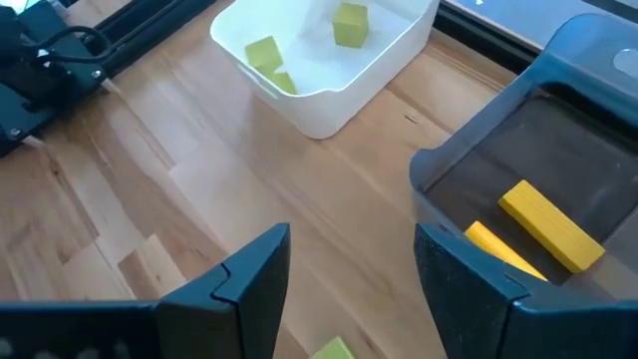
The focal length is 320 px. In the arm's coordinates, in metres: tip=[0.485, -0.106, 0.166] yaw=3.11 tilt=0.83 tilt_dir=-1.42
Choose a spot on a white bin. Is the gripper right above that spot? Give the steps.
White bin: pixel (329, 60)
Spot straight below the gripper: (378, 293)
Offset right in the image ≈ -0.037 m
Offset up in the image ≈ 0.250 m
Image right, in the arm's axes = (cos(yaw), sin(yaw)) = (cos(3.11), sin(3.11)) = (-1.000, 0.032)
Image up, in the arm's axes = (-sin(yaw), cos(yaw)) = (-0.032, -1.000)
Move = offset right · image right + offset up · image up = -0.037 · (-1.000, 0.032) + 0.250 · (-0.032, -1.000) = (0.029, -0.251) m
Goal = tip + move = (0.485, -0.106) + (0.029, -0.251) = (0.514, -0.357) m
Length of the move = √(0.029² + (-0.251)²) = 0.253 m
Lined up (within 0.02 m)? 0.253 ≥ 0.02, so no
